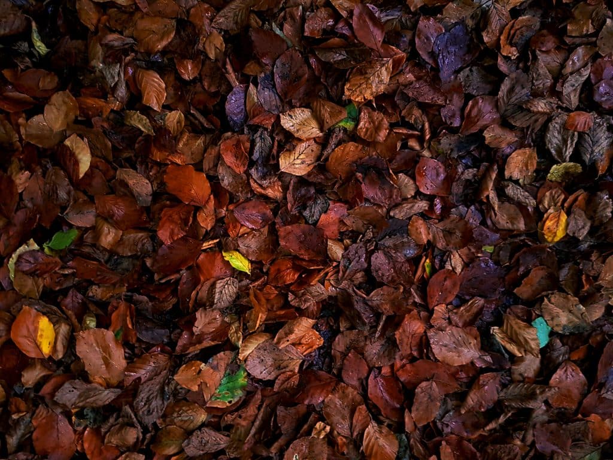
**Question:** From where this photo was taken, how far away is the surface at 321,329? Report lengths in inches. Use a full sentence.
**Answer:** Looking through the camera, the surface at 321,329 is about 31.0 inches away.

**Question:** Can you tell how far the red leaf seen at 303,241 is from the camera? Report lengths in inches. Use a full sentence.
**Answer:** The distance from the camera to the red leaf seen at 303,241 is 29.8 inches.

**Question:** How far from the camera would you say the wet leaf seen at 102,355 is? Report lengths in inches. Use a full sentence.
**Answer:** Looking through the camera, the wet leaf seen at 102,355 is about 28.8 inches away.

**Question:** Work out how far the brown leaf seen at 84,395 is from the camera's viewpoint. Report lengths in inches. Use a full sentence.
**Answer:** The brown leaf seen at 84,395 lies at roughly 28.8 inches from the camera.

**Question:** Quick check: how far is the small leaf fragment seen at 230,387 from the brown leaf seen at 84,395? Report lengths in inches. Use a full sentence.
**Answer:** The 3D distance between the small leaf fragment seen at 230,387 and the brown leaf seen at 84,395 comes to 6.3 inches.

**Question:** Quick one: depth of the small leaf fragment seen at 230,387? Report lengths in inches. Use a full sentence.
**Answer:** Measured from the camera, the small leaf fragment seen at 230,387 is 29.9 inches away.

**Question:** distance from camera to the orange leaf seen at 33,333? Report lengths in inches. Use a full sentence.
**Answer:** The distance from the camera to the orange leaf seen at 33,333 is 28.4 inches.

